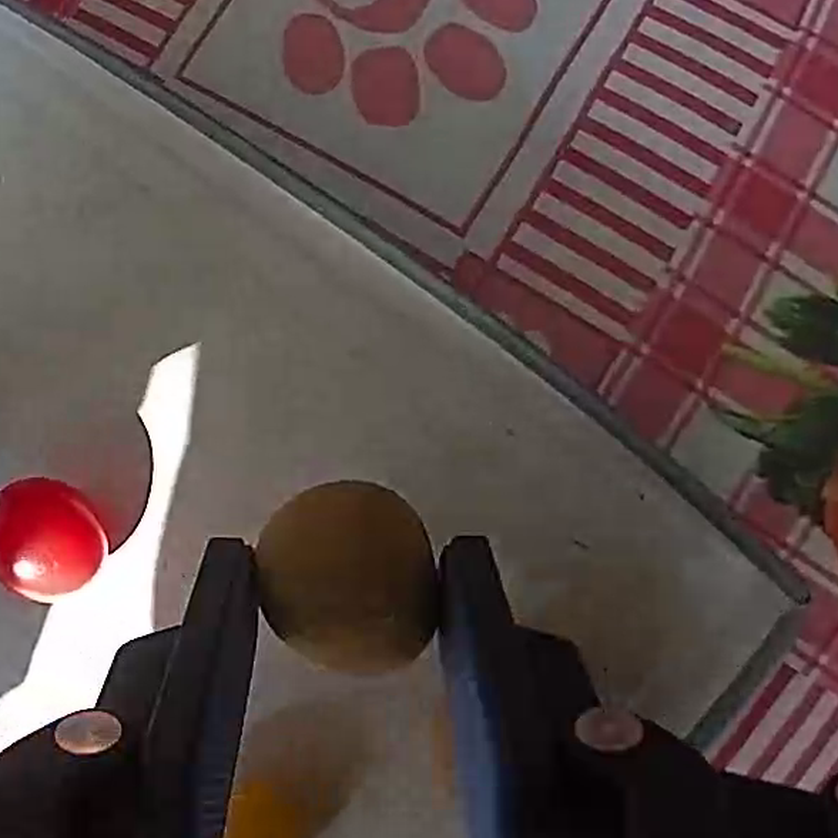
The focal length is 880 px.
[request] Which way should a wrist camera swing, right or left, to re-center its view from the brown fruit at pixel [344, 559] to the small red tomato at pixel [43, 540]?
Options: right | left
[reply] left
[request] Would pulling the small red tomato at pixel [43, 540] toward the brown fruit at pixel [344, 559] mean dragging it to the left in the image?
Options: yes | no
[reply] no
